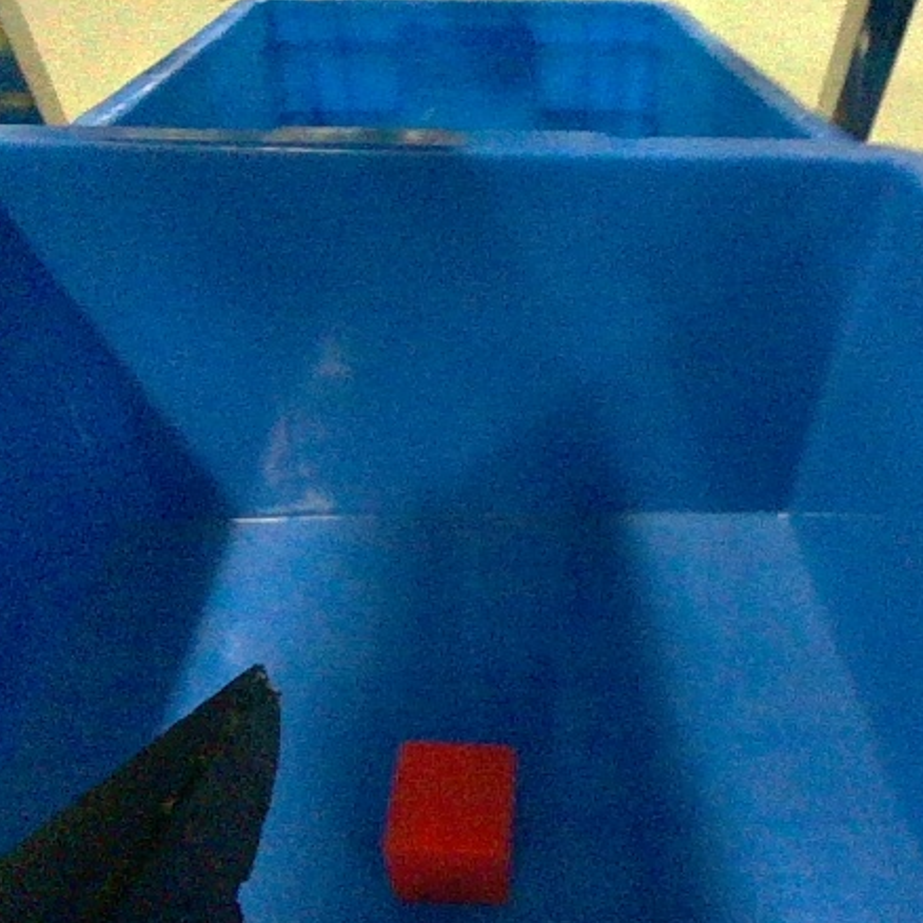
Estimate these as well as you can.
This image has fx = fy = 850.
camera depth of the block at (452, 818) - 25cm
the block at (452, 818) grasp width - 4cm
